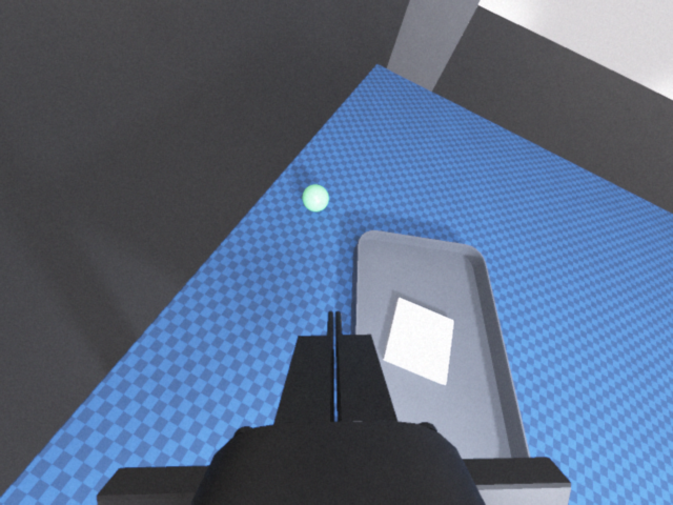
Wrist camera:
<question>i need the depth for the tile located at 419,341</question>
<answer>310 mm from the camera.</answer>
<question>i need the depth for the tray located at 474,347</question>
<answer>330 mm from the camera.</answer>
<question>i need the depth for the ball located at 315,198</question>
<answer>344 mm from the camera.</answer>
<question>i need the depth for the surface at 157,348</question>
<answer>262 mm from the camera.</answer>
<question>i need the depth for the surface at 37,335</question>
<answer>768 mm from the camera.</answer>
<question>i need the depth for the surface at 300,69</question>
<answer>1625 mm from the camera.</answer>
